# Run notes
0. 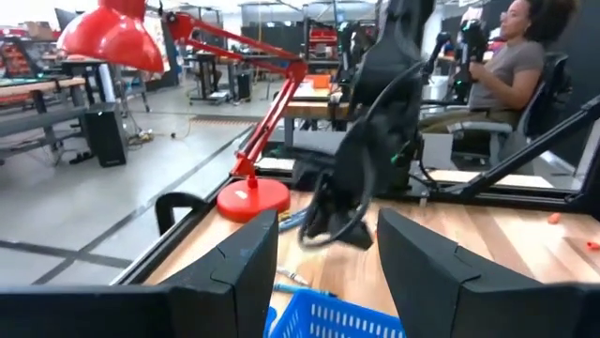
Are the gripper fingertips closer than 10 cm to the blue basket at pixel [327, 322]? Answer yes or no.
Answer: No.
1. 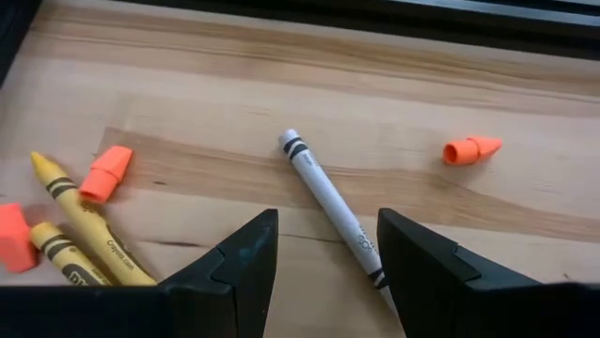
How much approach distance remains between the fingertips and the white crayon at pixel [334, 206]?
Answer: 1.2 cm.
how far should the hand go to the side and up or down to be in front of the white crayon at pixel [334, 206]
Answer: 0.3 cm right; 0.1 cm up.
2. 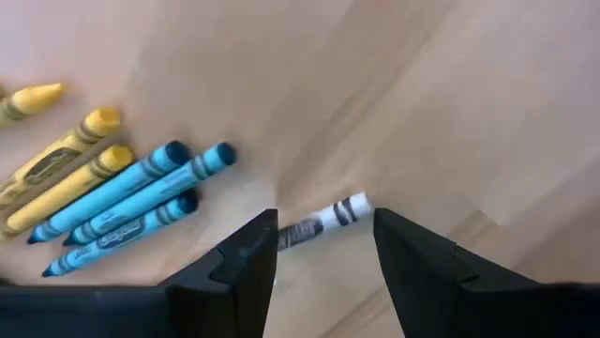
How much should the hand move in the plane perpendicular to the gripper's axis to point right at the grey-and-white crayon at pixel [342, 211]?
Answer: 0.4 cm right; 0.5 cm up.
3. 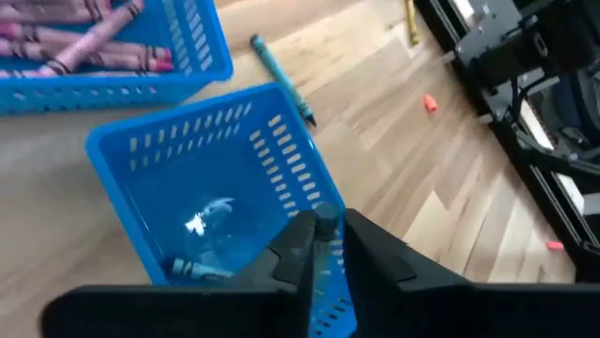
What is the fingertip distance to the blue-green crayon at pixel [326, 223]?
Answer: 1.2 cm.
